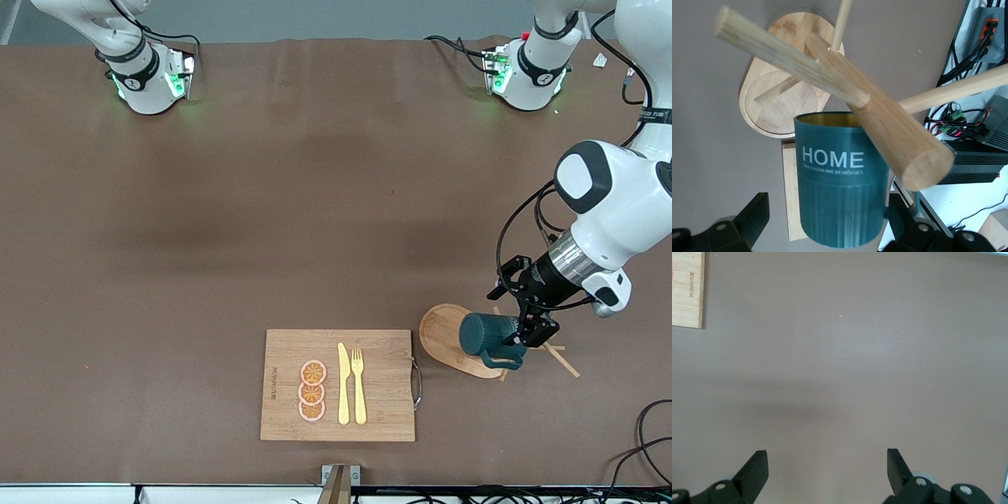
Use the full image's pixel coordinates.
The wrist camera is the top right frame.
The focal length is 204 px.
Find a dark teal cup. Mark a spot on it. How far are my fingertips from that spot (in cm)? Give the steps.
Where the fingertips would meet: at (828, 205), depth: about 16.4 cm
Dark teal cup: at (841, 202), depth: about 14.1 cm
Forward = object depth - fingertip depth = 14.1 - 16.4 = -2.3 cm
Right of the fingertips: about 1.0 cm
Down from the fingertips: about -1.1 cm
Total distance = sqrt(forward^2 + right^2 + down^2) = sqrt((-2.3)^2 + 1.0^2 + (-1.1)^2) = 2.7 cm
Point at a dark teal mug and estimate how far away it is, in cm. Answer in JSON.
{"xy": [841, 178], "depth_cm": 13.7}
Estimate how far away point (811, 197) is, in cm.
14.9
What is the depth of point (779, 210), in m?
0.503
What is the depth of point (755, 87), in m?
0.321
